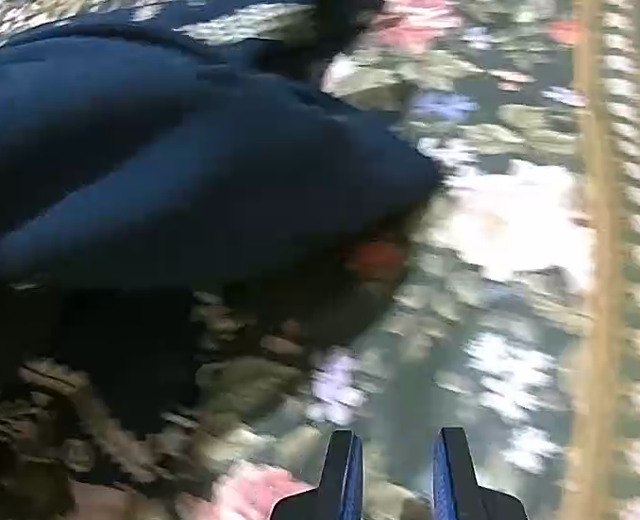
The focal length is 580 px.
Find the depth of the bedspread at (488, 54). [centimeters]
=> around 29 centimeters
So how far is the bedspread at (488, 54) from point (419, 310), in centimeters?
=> around 17 centimeters
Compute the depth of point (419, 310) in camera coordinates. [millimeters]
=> around 199 millimeters
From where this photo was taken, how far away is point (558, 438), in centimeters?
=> around 16 centimeters
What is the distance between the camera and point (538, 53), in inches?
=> around 11 inches
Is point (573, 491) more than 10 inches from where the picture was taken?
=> no
